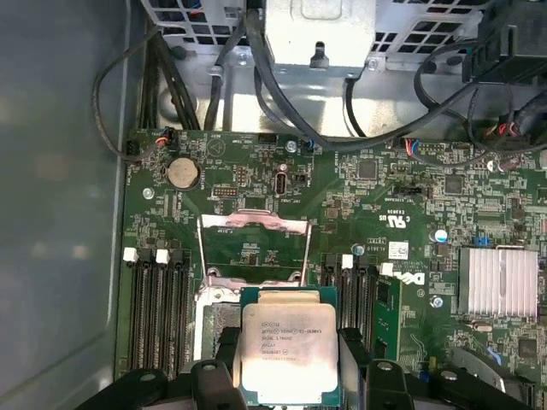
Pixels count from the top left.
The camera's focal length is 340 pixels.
[request] Give three numbers, x, y, z, in cm: the position of the silver finned heatsink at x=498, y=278 relative to the camera, with axes x right, y down, z forward.
[reply] 14.4, 4.4, 21.3
